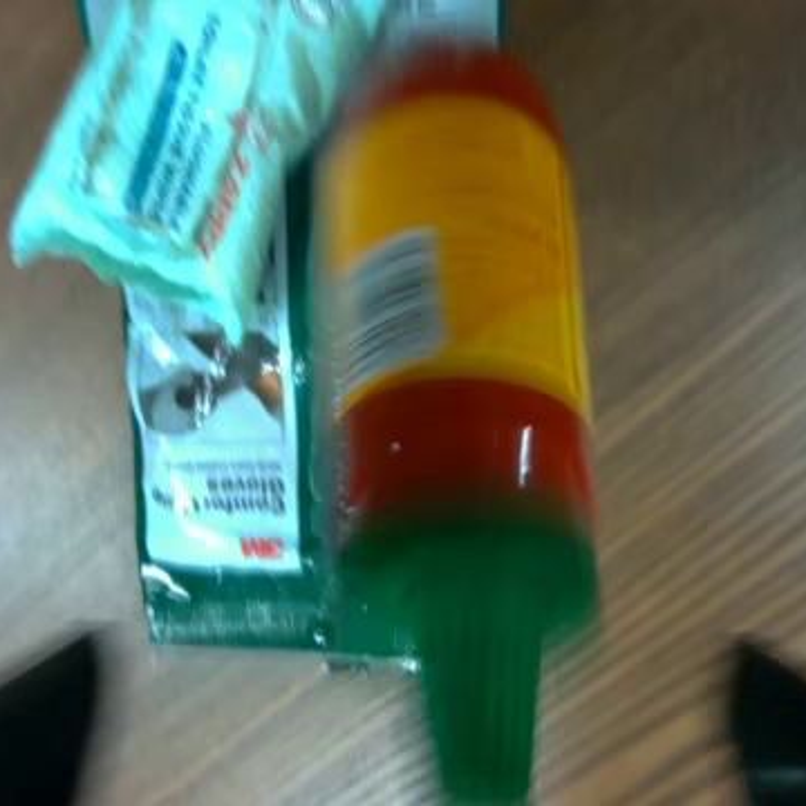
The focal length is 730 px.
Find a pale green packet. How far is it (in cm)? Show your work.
Pixel: (200, 104)
Edge pixels: (79, 78), (284, 168)
Apparent span = √((284 − 79)² + (168 − 78)²) = 224 px
Physical span ≈ 6.5 cm
Distance from the camera = focal length × physical span ÷ apparent span = 730 × 6.5 ÷ 224 = 21.2 cm
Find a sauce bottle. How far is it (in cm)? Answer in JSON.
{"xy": [444, 177], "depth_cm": 16.0}
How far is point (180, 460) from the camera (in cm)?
25.0
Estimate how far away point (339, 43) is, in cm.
20.8
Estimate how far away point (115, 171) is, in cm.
21.3
